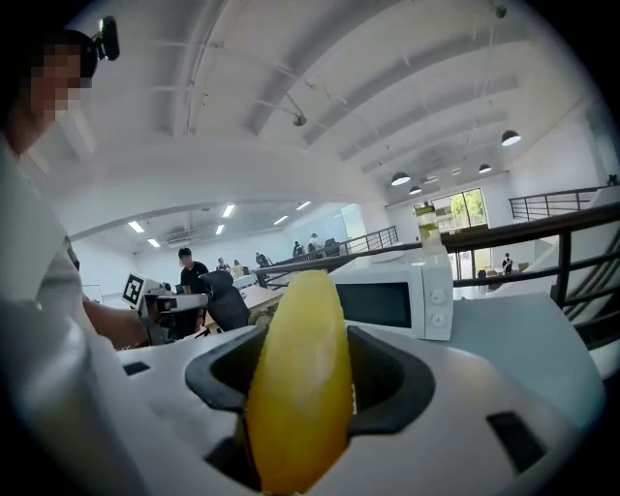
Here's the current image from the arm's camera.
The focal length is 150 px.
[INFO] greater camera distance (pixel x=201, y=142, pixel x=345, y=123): pixel x=345, y=123
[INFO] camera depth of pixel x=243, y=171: 7.3 feet
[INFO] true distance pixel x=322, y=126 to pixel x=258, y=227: 17.3 feet
